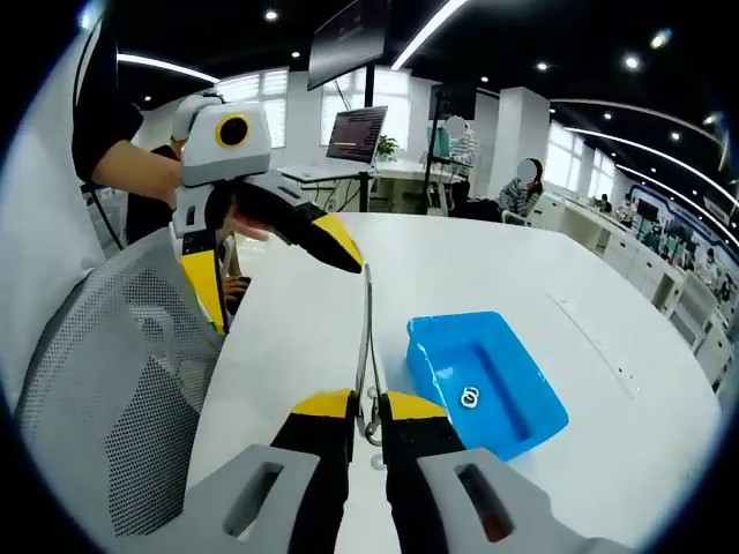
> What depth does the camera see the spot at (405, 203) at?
284.1 cm
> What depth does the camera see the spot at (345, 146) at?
87.1 cm
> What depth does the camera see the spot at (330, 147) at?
95.6 cm
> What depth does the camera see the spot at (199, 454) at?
13.8 cm
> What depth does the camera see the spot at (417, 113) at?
357.6 cm
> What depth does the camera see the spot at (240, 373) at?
23.0 cm
